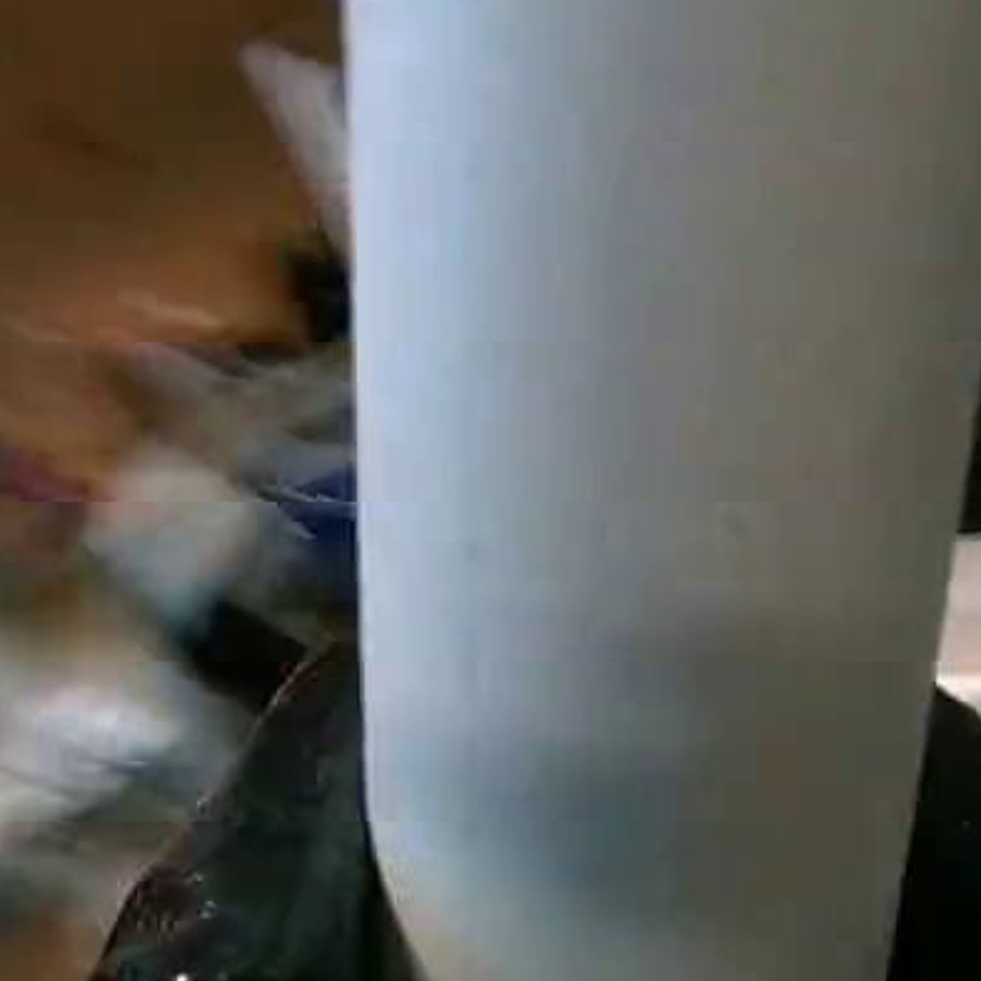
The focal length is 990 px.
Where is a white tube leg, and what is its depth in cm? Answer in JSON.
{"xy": [680, 225], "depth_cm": 5.6}
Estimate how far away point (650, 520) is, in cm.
6.1
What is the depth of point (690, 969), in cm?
6.8
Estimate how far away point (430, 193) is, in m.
0.060
